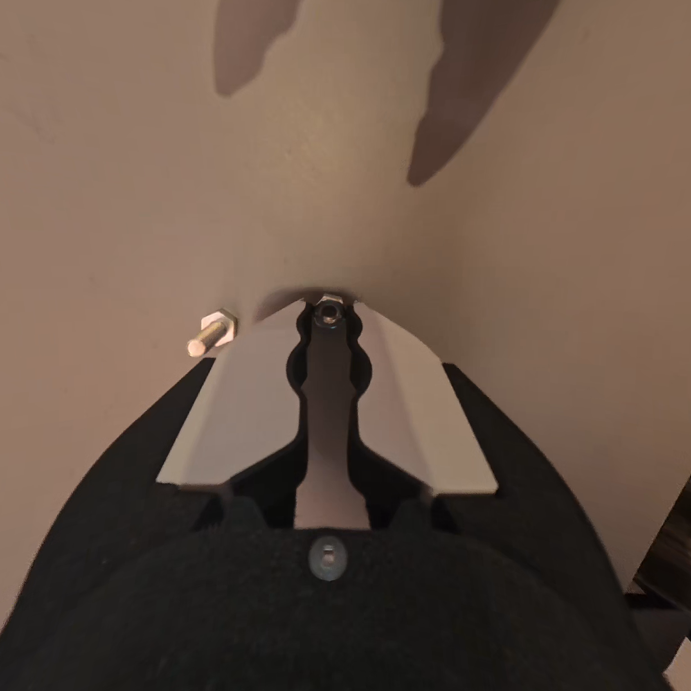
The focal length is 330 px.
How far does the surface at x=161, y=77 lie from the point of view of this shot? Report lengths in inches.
around 4.5in
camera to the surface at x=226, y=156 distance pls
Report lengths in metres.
around 0.124m
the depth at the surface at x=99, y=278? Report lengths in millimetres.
around 132mm
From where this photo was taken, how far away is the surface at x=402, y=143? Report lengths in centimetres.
around 13.0cm
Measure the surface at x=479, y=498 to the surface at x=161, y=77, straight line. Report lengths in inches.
around 6.5in
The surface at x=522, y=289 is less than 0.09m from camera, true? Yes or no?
no
